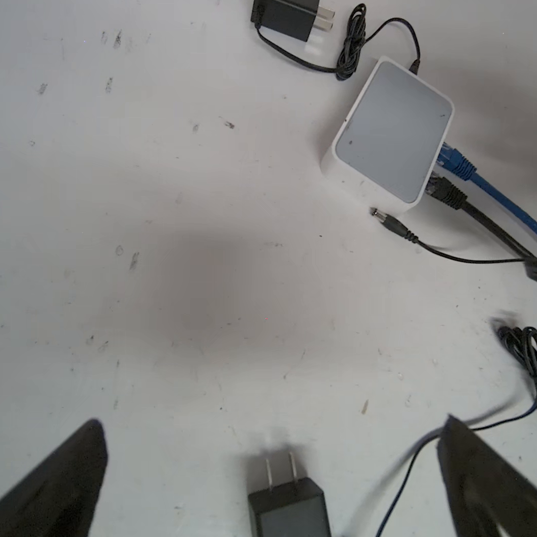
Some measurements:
[request] pointing at the switch at (392, 131): required horizontal and vertical move
[reply] 9.0 cm to the right, 4.1 cm up.
[request] How far left/right must the TCP travel to sit in line with the black power adapter at (288, 511)?
[reply] 1.0 cm to the right.
[request] Looking through the wrist camera, do I go up or down to face the black power adapter at (288, 511) head-on?
[reply] Down.
[request] 5 cm forward along the gripper axis — would that still leave it short of the black power adapter at (288, 511)?
[reply] No.
[request] Would moving the gripper 12 cm in its pointing direction leave it still before the switch at (392, 131)?
[reply] Yes.
